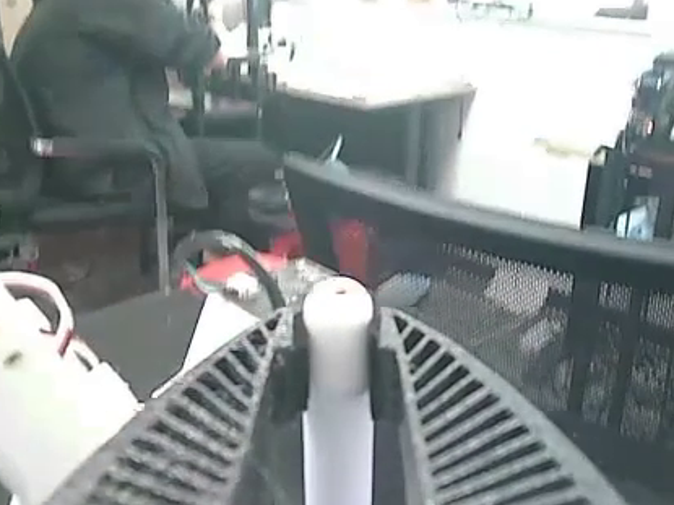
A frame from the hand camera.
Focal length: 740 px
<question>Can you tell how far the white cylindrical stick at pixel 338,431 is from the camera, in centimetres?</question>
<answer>Somewhere near 13 cm.</answer>
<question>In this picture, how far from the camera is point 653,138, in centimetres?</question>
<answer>Roughly 127 cm.</answer>
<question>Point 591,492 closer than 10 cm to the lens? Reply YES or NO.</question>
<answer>YES</answer>
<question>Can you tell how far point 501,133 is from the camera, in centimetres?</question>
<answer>Around 261 cm.</answer>
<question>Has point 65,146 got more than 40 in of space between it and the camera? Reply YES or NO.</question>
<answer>YES</answer>
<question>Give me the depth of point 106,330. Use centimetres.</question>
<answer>Maybe 73 cm.</answer>
